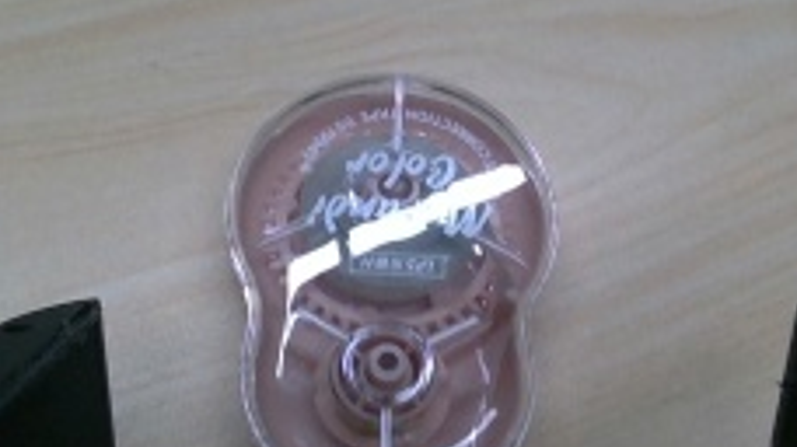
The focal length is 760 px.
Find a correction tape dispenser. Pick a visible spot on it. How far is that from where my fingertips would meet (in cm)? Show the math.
Where the fingertips would meet: pixel (439, 347), depth ≈ 11.4 cm
Correction tape dispenser: pixel (393, 207), depth ≈ 11.9 cm
Forward = object depth - fingertip depth = 11.9 - 11.4 = 0.5 cm
Right of the fingertips ≈ -0.7 cm
Down from the fingertips ≈ -2.1 cm
Straight-line distance = sqrt(forward^2 + right^2 + down^2) = sqrt(0.5^2 + (-0.7)^2 + (-2.1)^2) = 2.3 cm
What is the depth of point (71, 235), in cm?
12.9
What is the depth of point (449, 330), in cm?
11.1
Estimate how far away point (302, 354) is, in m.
0.110
